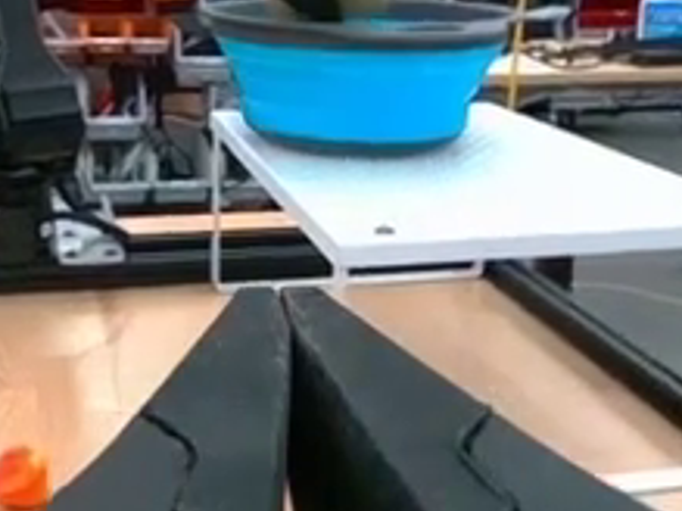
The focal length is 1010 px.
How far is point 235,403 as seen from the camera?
77 mm

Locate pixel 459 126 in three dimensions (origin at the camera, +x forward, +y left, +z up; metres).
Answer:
(0.623, -0.069, 0.079)

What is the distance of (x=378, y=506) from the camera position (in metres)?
0.07

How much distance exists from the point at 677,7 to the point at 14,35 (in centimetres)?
236.2

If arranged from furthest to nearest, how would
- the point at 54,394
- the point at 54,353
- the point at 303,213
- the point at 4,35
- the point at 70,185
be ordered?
1. the point at 70,185
2. the point at 4,35
3. the point at 54,353
4. the point at 54,394
5. the point at 303,213

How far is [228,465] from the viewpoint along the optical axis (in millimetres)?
67

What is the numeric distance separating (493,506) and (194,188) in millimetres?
2257

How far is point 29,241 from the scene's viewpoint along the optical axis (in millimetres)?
740

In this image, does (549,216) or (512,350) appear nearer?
(549,216)

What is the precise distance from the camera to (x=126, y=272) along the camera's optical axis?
0.76 m

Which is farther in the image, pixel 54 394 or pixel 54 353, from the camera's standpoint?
pixel 54 353

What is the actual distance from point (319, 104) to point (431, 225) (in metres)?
0.14

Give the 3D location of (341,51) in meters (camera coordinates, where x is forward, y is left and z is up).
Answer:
(0.550, 0.001, 0.112)

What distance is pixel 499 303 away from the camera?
0.78 meters

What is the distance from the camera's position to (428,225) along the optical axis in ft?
1.55

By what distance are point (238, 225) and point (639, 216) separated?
0.41 metres

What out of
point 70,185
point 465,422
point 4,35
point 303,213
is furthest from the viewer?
point 70,185

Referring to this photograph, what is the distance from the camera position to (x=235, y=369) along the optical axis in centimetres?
8.4

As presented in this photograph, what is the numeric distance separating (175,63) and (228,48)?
1.72 m

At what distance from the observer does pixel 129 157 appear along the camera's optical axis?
229.0cm

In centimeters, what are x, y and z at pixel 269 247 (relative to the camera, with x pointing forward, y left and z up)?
(81.3, 6.0, 0.7)

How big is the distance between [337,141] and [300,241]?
0.25m
